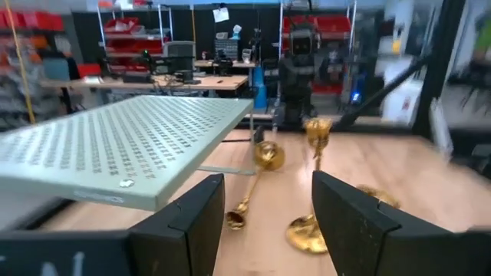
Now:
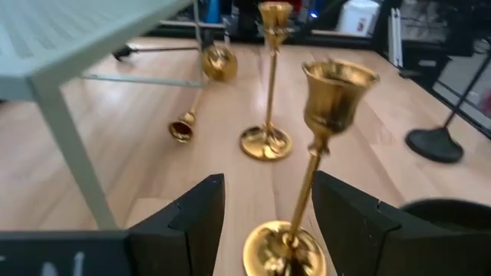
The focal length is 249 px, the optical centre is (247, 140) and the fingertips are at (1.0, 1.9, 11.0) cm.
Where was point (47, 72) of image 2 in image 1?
[165, 190]
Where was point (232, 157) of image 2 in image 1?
[280, 248]
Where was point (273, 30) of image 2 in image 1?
[316, 142]
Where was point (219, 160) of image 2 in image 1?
[268, 251]
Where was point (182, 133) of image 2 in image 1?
[236, 221]
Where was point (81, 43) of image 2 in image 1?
[182, 164]
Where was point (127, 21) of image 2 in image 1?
[210, 138]
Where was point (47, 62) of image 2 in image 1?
[165, 183]
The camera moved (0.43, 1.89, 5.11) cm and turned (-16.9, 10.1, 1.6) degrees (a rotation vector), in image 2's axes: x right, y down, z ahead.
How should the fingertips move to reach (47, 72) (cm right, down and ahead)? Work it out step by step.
Match in image 1: (165, 190)
Lens distortion: small
Without the rotation = (165, 190) rotated by (16.9, -10.1, -1.6) degrees = (115, 120)
Disparity in x = 115 - 47 = 68 px
Pixels from centre = 115 - 247 = -132 px
Depth = (focal length · move right - pixels from centre · move ahead) / disparity = (249 · 0.43 - (-132) · 5.11) / 68 = (107.07 - (-674.52)) / 68 = 781.59 / 68 = 11.5 cm
Right of the camera = (x - centre x) · depth / focal length = (47 - 247) · 11.5 / 249 = -9.2 cm
Down from the camera = (y - centre y) · depth / focal length = (72 - 140) · 11.5 / 249 = -3.1 cm
From the fingertips = (right, down, depth) - fingertips = (-9.2, -3.1, 11.5) - (1.0, 1.9, 11.0) = (-10.2, -5.0, 0.5) cm
Between the fingers? no
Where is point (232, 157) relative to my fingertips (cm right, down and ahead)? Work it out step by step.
Match in image 1: (280, 248)
Lens distortion: small, but the shift is too small to rely on once the turn is undone
Estimated depth ≈ 30.1 cm
Right of the camera = (x - centre x) · depth / focal length = (232 - 247) · 30.1 / 249 = -1.8 cm
Down from the camera = (y - centre y) · depth / focal length = (157 - 140) · 30.1 / 249 = 2.1 cm
From the fingertips = (right, down, depth) - fingertips = (-1.8, 2.1, 30.1) - (1.0, 1.9, 11.0) = (-2.8, 0.2, 19.1) cm
Between the fingers? no
